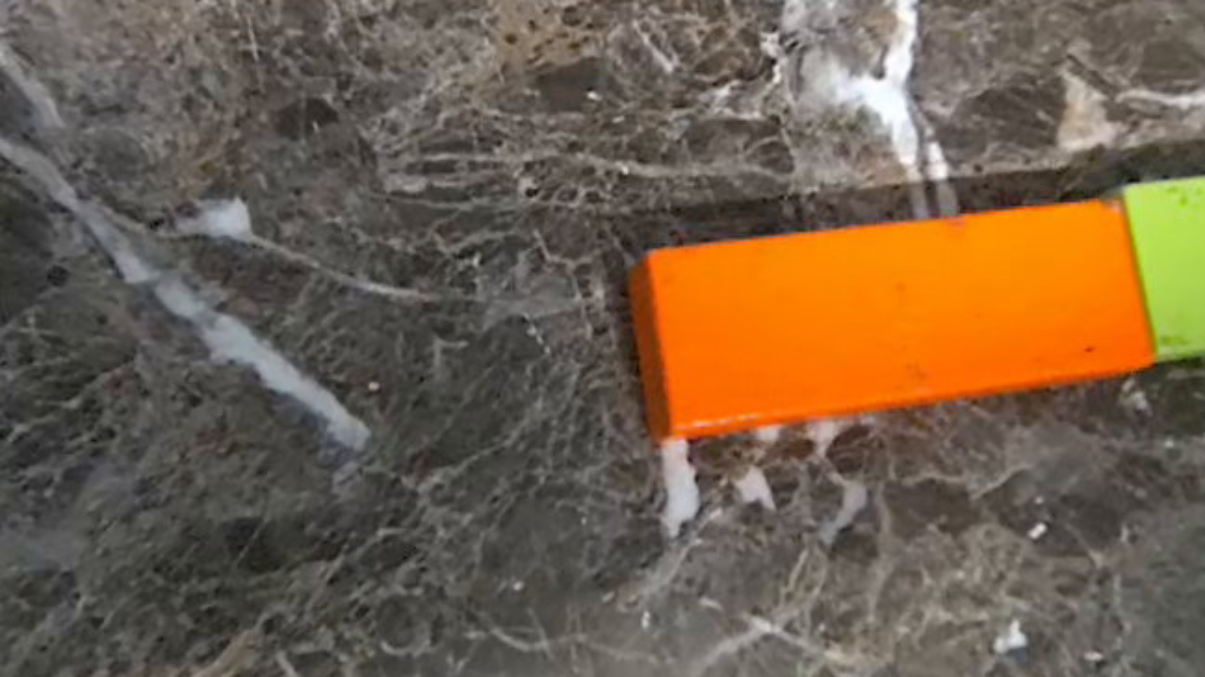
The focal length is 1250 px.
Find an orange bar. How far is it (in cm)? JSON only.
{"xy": [825, 325], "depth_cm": 20.8}
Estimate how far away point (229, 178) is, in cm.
20.9
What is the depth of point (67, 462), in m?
0.196
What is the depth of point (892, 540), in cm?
21.8
